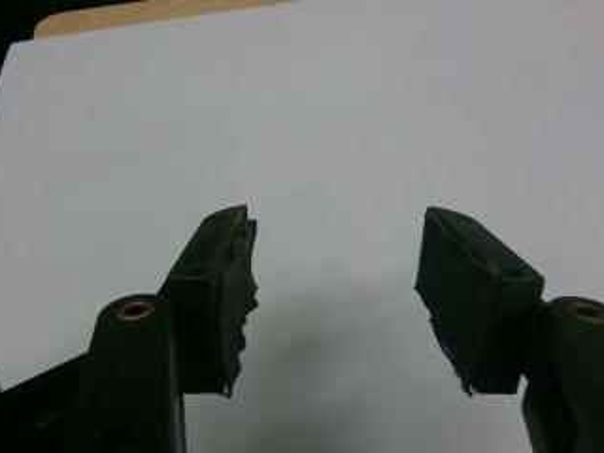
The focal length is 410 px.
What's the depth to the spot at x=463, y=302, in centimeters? 8.4
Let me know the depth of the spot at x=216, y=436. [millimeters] 134
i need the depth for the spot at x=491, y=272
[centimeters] 7.4
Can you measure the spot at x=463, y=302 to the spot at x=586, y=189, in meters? 0.159
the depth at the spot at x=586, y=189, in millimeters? 199
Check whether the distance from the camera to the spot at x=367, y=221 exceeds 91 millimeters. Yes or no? yes
